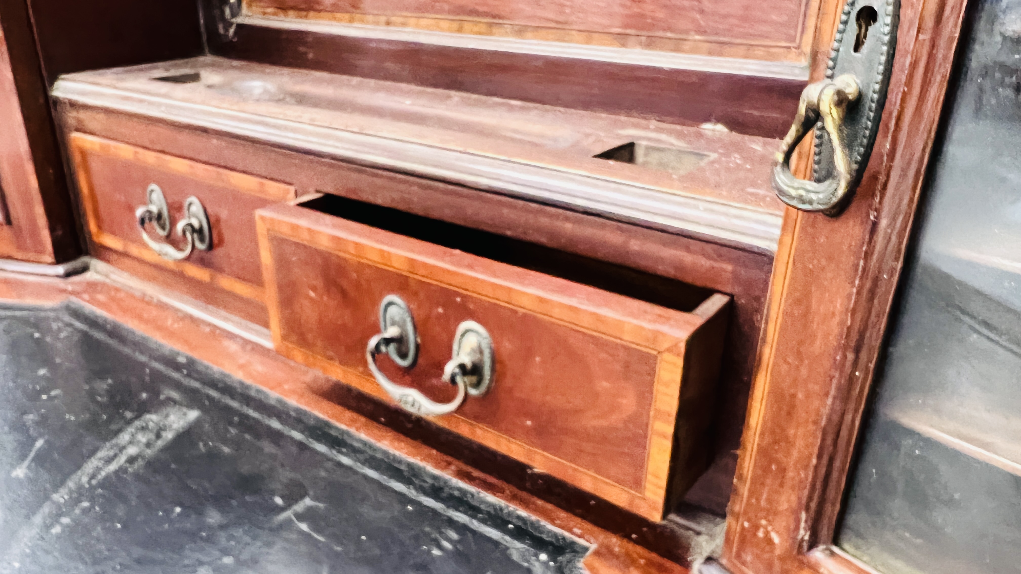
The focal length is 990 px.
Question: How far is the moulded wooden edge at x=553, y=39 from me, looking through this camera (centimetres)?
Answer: 65.7cm

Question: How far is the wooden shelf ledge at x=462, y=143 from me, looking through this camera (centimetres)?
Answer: 53.6cm

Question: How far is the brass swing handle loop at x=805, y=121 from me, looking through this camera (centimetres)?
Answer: 36.2cm

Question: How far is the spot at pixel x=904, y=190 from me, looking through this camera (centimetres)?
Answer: 36.7cm

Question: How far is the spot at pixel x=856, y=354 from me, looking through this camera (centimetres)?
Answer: 39.1cm

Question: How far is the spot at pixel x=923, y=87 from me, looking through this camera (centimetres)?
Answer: 35.2cm

